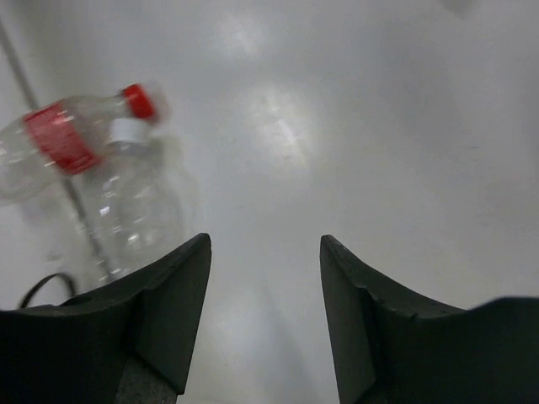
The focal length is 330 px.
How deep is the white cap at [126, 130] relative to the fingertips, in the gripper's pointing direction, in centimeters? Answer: 13.6 cm
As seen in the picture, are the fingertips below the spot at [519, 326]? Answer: no
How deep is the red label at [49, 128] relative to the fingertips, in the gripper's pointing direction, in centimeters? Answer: 12.8 cm
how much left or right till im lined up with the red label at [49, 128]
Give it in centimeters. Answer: left by 17.6 cm
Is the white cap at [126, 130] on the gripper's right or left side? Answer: left
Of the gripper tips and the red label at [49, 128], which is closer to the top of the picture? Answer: the red label at [49, 128]
